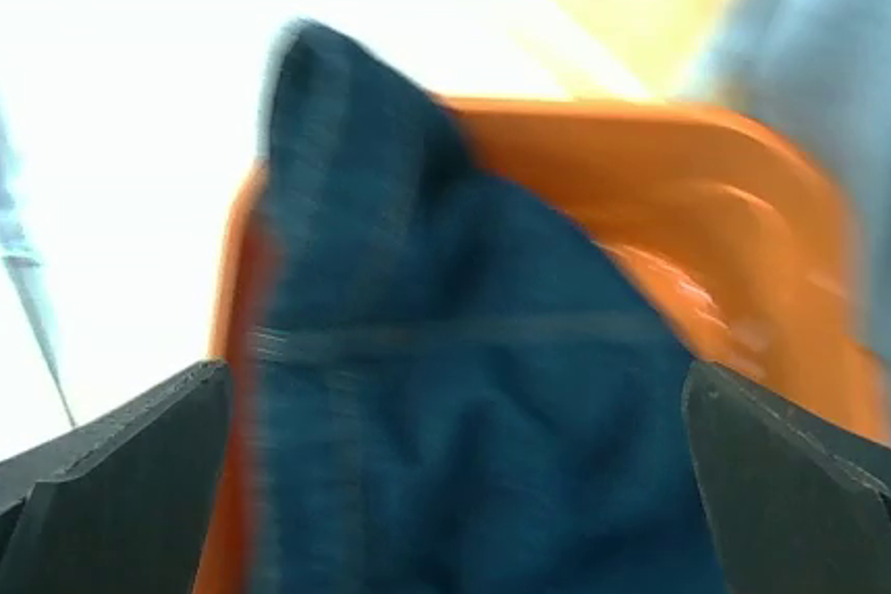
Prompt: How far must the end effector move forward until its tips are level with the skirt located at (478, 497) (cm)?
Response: 7.3

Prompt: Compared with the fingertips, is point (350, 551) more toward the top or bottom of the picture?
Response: bottom

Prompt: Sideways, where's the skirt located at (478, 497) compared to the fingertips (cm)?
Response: 0.8 right

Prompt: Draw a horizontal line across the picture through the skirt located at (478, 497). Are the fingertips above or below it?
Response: above

